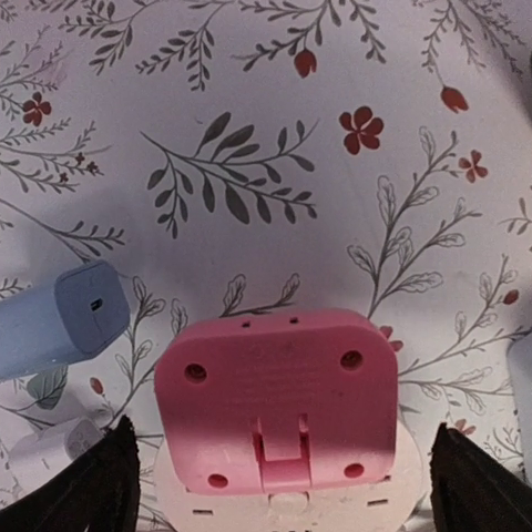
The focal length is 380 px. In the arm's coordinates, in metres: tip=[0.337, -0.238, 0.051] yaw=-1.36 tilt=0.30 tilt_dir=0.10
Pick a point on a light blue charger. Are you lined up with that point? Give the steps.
Light blue charger: pixel (61, 321)
Spot straight below the gripper: (285, 449)
Error right in the picture ≈ -0.062 m
Error up in the picture ≈ 0.035 m
Picture right, in the arm's axes = (cos(yaw), sin(yaw)) = (cos(-1.36), sin(-1.36)) = (0.209, -0.978)
Picture up, in the arm's axes = (-sin(yaw), cos(yaw)) = (0.978, 0.209)
Move = error right × picture right + error up × picture up = -0.062 × (0.209, -0.978) + 0.035 × (0.978, 0.209) = (0.021, 0.068) m
New position = tip + move = (0.337, -0.238) + (0.021, 0.068) = (0.358, -0.170) m
Distance to move = √(0.021² + 0.068²) = 0.071 m
Lined up (within 0.02 m)? 0.071 ≥ 0.02, so no
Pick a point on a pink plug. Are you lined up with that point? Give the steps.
Pink plug: pixel (278, 403)
Spot straight below the gripper: (285, 449)
Error right in the picture ≈ -0.002 m
Error up in the picture ≈ 0.015 m
Picture right, in the arm's axes = (cos(yaw), sin(yaw)) = (cos(-1.36), sin(-1.36)) = (0.209, -0.978)
Picture up, in the arm's axes = (-sin(yaw), cos(yaw)) = (0.978, 0.209)
Move = error right × picture right + error up × picture up = -0.002 × (0.209, -0.978) + 0.015 × (0.978, 0.209) = (0.014, 0.005) m
New position = tip + move = (0.337, -0.238) + (0.014, 0.005) = (0.351, -0.233) m
Distance to move = √(0.014² + 0.005²) = 0.015 m
Lined up (within 0.02 m)? 0.015 < 0.02, so yes
